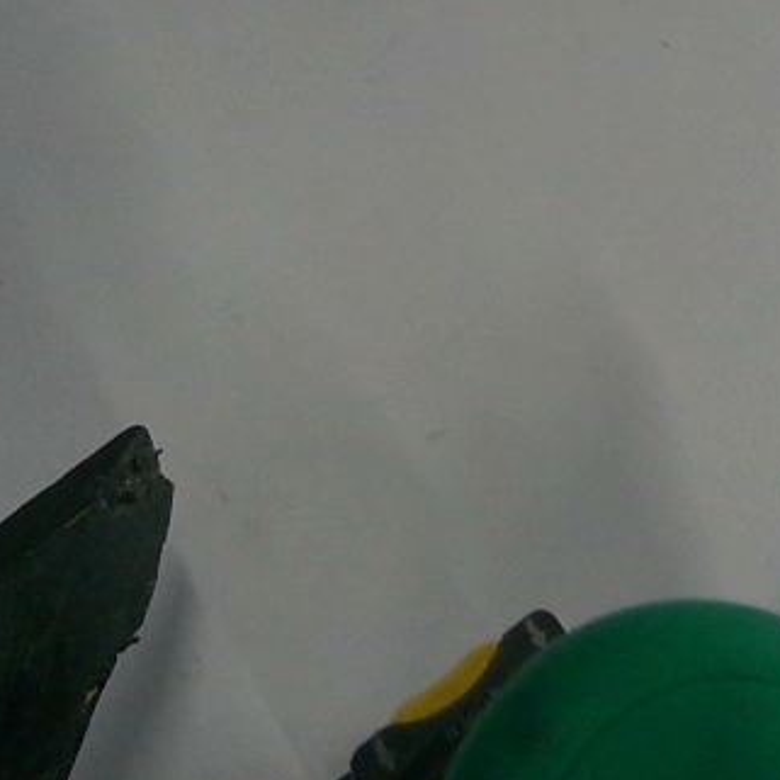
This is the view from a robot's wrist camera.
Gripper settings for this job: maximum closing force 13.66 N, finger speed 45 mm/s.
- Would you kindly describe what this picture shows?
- A pale surface is seen with a dark, pointed, worn-looking piece at the left edge, and a smooth green rounded object beside a dark item with a yellow section at the bottom right.
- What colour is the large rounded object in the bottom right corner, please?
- The rounded object is green.
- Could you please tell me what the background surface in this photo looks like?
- It is a plain, pale grey or white surface with a few faint marks and soft shadows.
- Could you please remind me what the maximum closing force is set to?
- 13.66 N
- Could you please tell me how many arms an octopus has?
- An octopus has eight arms.
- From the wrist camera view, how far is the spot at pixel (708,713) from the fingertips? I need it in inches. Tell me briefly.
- Estimated at 1.4 inches.
